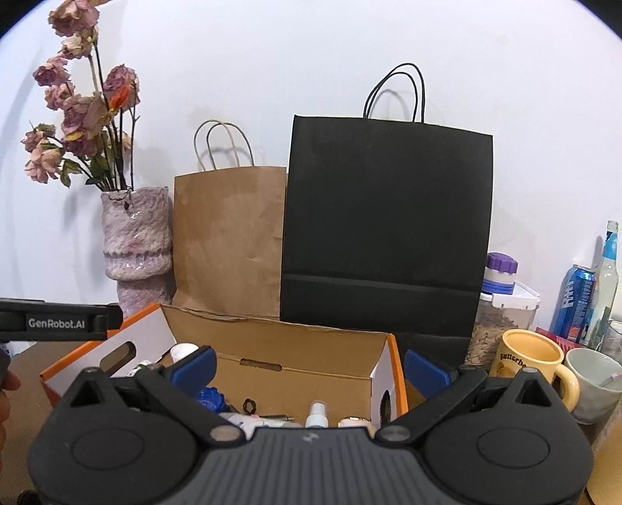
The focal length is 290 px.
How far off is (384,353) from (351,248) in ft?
0.43

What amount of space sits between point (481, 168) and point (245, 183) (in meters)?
0.32

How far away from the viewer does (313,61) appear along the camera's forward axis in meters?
0.38

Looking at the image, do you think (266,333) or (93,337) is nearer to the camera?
(93,337)

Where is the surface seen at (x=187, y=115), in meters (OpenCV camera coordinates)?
(-0.230, -0.308, 0.437)

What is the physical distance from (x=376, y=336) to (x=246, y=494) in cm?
31.7

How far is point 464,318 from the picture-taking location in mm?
334

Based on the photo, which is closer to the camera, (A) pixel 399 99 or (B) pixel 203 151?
(A) pixel 399 99

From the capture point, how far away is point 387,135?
0.997ft

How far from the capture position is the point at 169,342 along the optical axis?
15.27 inches

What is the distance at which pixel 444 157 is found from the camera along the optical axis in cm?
29.4

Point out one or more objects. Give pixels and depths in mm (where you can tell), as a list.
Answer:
- yellow mug (531, 359): 254 mm
- grey cup (593, 383)
- black ring (250, 407)
- spray bottle (317, 414): 263 mm

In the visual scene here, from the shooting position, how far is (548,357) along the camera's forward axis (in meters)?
0.28

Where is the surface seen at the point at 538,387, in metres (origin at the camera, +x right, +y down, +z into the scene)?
(0.072, 0.034, 0.066)

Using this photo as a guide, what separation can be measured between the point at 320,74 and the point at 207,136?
224 mm

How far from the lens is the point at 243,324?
372mm

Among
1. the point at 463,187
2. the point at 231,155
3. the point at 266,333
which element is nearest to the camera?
the point at 463,187

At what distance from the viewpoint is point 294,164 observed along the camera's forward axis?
0.33 m
